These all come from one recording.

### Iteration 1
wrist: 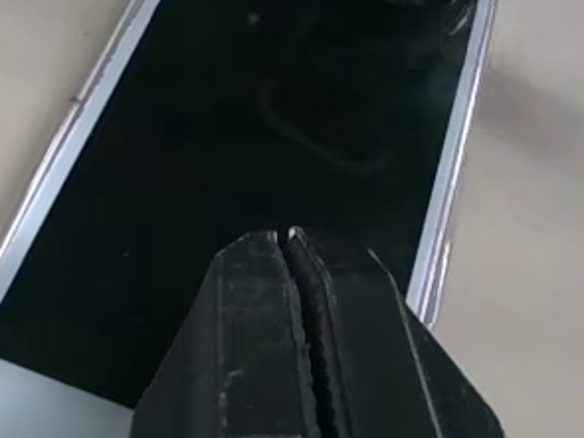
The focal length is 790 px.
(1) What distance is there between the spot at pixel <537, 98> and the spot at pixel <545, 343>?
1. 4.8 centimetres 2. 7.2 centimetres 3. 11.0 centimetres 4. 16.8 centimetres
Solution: 1. 4.8 centimetres
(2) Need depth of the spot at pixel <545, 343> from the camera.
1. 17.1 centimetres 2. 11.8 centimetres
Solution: 2. 11.8 centimetres
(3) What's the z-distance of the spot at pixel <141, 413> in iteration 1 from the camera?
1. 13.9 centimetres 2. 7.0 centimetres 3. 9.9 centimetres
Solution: 2. 7.0 centimetres
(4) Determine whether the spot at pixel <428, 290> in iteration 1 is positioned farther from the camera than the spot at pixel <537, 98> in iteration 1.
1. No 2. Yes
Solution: 1. No

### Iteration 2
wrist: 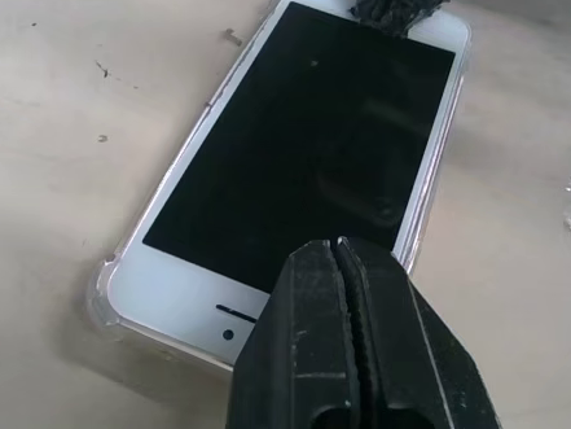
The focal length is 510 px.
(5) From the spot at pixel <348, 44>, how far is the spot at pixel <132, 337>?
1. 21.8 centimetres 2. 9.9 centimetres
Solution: 2. 9.9 centimetres
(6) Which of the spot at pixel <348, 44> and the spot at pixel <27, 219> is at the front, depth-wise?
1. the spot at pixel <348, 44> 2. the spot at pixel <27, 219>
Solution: 2. the spot at pixel <27, 219>

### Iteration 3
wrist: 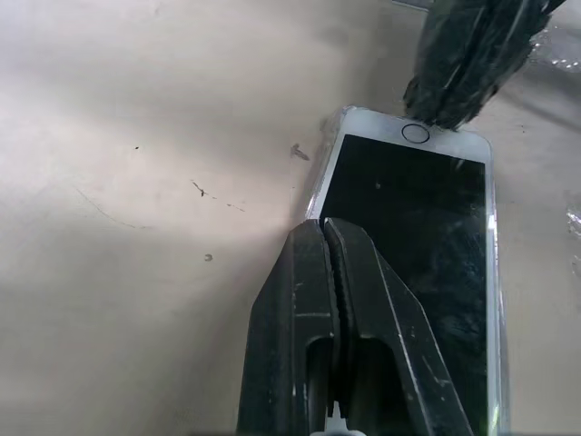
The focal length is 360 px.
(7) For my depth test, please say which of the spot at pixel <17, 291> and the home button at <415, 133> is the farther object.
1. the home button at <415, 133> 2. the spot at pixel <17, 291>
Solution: 1. the home button at <415, 133>
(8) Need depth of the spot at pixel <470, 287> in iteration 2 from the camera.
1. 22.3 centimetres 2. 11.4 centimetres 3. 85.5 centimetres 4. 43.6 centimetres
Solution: 2. 11.4 centimetres
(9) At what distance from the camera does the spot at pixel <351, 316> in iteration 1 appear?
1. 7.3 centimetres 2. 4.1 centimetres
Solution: 1. 7.3 centimetres
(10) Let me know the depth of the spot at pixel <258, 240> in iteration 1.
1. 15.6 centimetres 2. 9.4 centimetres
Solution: 2. 9.4 centimetres
